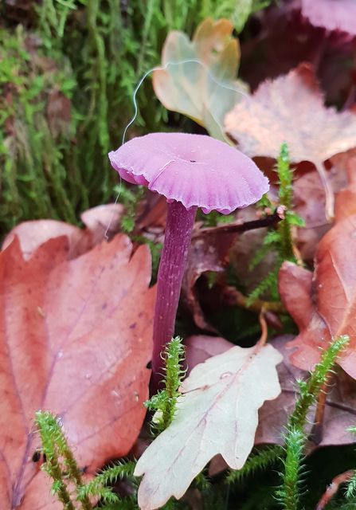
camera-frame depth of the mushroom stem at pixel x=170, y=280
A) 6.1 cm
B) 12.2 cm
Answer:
B) 12.2 cm
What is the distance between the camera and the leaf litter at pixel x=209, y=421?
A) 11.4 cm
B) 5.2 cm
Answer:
A) 11.4 cm
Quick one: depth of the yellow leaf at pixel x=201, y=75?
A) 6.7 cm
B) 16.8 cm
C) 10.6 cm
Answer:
B) 16.8 cm
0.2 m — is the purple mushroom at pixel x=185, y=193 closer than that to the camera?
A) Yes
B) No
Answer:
A) Yes
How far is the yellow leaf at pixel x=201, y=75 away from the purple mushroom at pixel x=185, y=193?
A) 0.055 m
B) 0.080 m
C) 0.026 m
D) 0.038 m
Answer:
B) 0.080 m
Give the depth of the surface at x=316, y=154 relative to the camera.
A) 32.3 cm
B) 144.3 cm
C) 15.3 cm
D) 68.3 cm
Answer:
C) 15.3 cm
